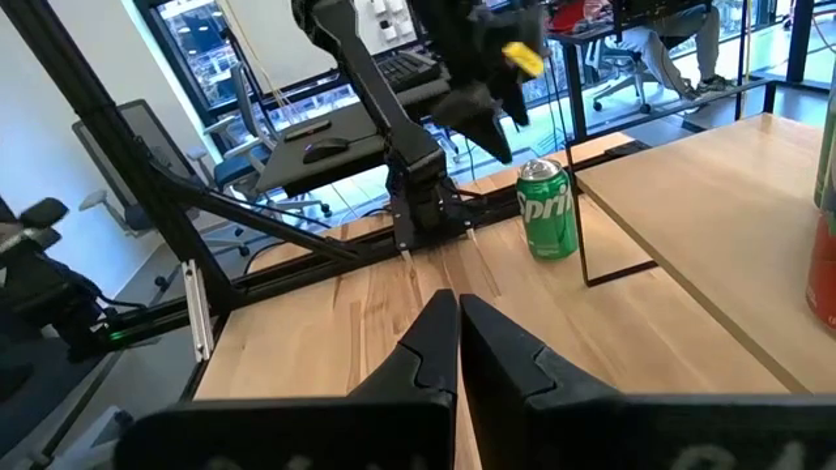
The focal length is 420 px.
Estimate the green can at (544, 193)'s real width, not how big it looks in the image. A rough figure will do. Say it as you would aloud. Sixty-two millimetres.
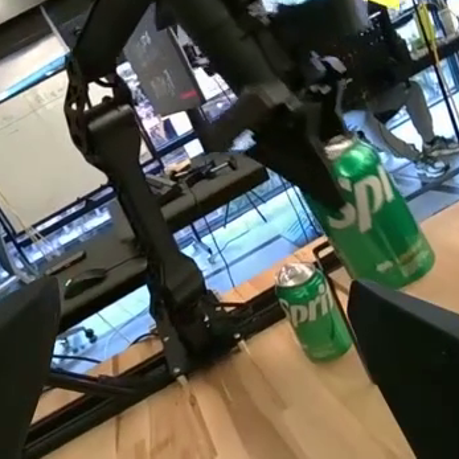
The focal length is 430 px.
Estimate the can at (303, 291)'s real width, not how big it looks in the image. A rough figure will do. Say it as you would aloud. Sixty-three millimetres.
